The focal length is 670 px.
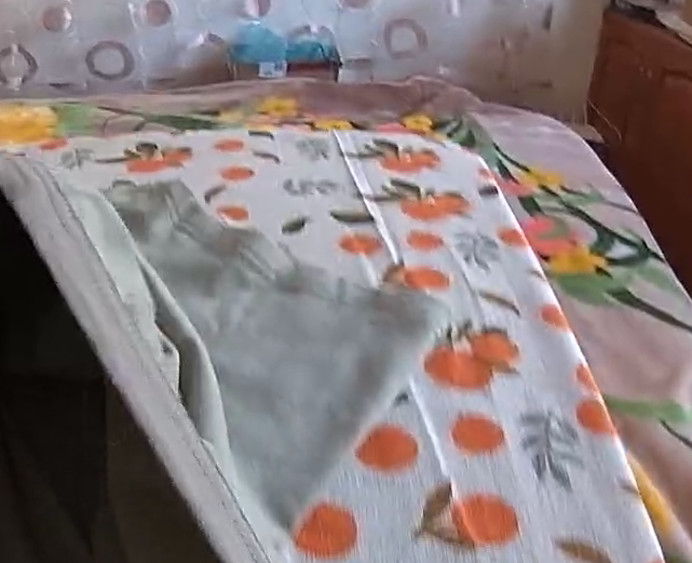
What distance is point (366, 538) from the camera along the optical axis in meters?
0.18

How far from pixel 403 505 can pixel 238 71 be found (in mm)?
1874

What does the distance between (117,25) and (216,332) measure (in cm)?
193.7

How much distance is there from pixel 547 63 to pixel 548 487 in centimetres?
207.6

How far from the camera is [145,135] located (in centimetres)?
45.0

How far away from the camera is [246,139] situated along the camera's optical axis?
440 mm

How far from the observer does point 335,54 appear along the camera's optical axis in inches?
75.37

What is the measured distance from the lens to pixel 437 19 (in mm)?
1948

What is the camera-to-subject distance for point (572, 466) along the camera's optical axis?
20.8cm

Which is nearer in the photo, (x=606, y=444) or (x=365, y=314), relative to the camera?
(x=606, y=444)

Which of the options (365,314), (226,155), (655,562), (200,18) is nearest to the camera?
(655,562)

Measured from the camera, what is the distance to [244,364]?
9.44 inches

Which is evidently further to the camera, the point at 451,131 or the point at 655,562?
the point at 451,131

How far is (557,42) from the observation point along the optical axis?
199.5 cm

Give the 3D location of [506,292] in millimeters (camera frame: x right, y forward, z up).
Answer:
(72, 296, -3)

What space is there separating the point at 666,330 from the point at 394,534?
683 millimetres

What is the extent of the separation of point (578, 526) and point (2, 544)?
0.18 meters

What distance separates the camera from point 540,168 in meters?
1.15

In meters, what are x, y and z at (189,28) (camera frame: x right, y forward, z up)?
(-0.468, 1.919, 0.802)

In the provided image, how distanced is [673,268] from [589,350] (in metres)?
1.05

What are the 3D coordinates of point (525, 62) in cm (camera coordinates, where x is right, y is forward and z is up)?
(56.2, 202.3, 73.2)

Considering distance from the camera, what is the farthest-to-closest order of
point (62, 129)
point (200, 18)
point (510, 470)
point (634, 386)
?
point (200, 18) → point (62, 129) → point (634, 386) → point (510, 470)
